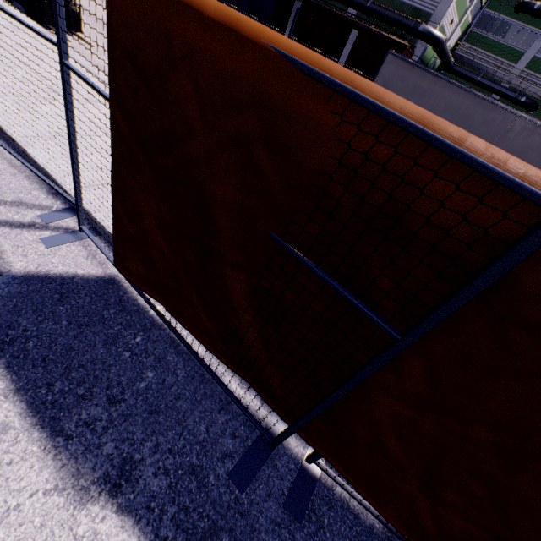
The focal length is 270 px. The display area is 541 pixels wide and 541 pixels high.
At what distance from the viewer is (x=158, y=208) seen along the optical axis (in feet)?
5.74

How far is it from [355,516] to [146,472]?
5.14 feet

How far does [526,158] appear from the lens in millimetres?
13664

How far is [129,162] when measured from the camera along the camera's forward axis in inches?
67.3

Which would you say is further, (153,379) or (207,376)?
(207,376)

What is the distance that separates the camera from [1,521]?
1.43 m

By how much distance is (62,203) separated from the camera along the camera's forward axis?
318 centimetres

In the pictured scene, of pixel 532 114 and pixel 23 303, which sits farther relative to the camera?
pixel 532 114

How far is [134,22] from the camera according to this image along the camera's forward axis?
1268 mm

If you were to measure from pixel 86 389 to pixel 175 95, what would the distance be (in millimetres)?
2048

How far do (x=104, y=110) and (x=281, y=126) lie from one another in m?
5.45

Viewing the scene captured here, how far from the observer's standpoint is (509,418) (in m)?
1.10

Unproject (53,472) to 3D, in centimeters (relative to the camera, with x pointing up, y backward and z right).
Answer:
(-121, -163, -131)

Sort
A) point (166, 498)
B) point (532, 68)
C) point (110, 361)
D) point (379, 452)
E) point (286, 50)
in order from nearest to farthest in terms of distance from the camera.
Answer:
point (286, 50), point (379, 452), point (166, 498), point (110, 361), point (532, 68)

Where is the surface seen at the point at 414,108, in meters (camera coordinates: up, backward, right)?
(0.55, -0.92, 0.49)

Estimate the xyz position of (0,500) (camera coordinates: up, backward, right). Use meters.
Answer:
(-1.26, -1.48, -1.48)

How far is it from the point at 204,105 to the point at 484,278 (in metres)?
1.33

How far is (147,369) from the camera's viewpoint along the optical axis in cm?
223

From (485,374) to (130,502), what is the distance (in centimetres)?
207

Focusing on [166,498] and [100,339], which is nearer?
[166,498]

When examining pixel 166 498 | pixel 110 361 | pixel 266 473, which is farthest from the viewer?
pixel 110 361

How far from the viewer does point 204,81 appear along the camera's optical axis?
1204 mm

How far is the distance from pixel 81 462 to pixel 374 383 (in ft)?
6.11
